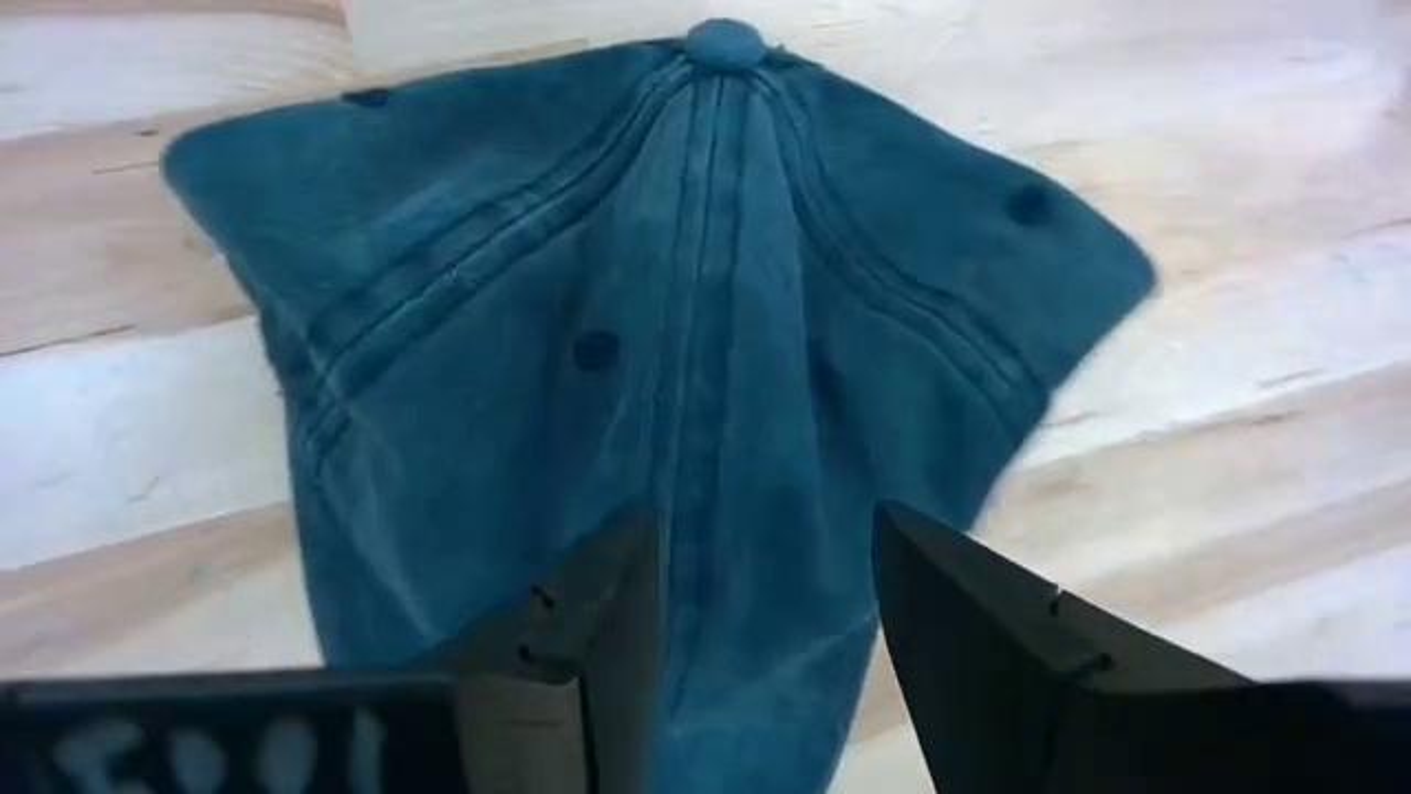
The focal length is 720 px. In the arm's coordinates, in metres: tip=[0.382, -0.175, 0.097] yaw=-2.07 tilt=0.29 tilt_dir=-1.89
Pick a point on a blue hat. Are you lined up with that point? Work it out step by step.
Blue hat: at (644, 276)
Going straight down, the gripper lands at: (685, 417)
Offset right in the picture ≈ -0.006 m
Offset up in the picture ≈ 0.030 m
Picture right, in the arm's axes = (cos(yaw), sin(yaw)) = (cos(-2.07), sin(-2.07)) = (-0.479, -0.878)
Picture up, in the arm's axes = (-sin(yaw), cos(yaw)) = (0.878, -0.479)
Move = offset right · picture right + offset up · picture up = -0.006 · (-0.479, -0.878) + 0.030 · (0.878, -0.479) = (0.029, -0.009) m
Goal = tip + move = (0.382, -0.175) + (0.029, -0.009) = (0.411, -0.184) m
Length of the move = √(0.029² + (-0.009)²) = 0.030 m
Lined up (within 0.02 m)? 0.030 ≥ 0.02, so no
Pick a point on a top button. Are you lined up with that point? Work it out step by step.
Top button: at (728, 47)
Going straight down, the gripper lands at: (685, 417)
Offset right in the picture ≈ 0.020 m
Offset up in the picture ≈ 0.082 m
Picture right, in the arm's axes = (cos(yaw), sin(yaw)) = (cos(-2.07), sin(-2.07)) = (-0.479, -0.878)
Picture up, in the arm's axes = (-sin(yaw), cos(yaw)) = (0.878, -0.479)
Move = offset right · picture right + offset up · picture up = 0.020 · (-0.479, -0.878) + 0.082 · (0.878, -0.479) = (0.062, -0.057) m
Goal = tip + move = (0.382, -0.175) + (0.062, -0.057) = (0.444, -0.232) m
Length of the move = √(0.062² + (-0.057)²) = 0.084 m
Lined up (within 0.02 m)? 0.084 ≥ 0.02, so no
